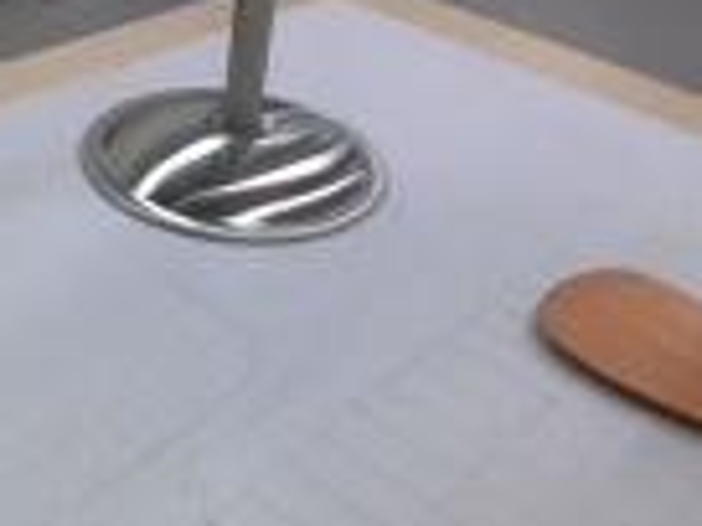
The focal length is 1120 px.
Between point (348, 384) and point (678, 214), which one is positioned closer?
point (348, 384)

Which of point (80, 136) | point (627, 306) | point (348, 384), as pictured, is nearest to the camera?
point (348, 384)

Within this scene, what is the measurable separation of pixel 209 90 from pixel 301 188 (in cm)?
10.3

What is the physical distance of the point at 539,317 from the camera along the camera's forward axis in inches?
18.45

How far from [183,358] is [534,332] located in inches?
5.76

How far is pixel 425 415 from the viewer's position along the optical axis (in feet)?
1.36

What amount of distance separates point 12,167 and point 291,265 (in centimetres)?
14.5

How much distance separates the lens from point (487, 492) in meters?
0.39

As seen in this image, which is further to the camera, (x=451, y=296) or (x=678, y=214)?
(x=678, y=214)

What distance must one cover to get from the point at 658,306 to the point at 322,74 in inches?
10.20

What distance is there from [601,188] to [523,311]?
0.13 m

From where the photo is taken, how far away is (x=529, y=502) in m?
0.39

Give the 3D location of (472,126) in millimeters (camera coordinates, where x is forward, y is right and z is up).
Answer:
(626, 65, 76)

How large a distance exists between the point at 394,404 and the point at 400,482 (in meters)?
0.04

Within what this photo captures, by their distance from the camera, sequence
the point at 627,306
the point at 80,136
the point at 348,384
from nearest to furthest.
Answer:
the point at 348,384, the point at 627,306, the point at 80,136

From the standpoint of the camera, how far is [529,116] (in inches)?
25.64

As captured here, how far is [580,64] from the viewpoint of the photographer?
0.75 meters

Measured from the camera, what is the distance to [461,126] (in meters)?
0.62

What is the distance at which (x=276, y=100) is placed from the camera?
23.44 inches

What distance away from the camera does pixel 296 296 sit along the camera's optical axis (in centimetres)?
46.4

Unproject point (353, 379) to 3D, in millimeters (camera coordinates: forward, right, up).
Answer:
(426, -1, -43)

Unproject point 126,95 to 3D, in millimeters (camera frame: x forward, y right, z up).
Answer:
(595, -123, 91)

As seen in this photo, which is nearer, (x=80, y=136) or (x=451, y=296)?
(x=451, y=296)
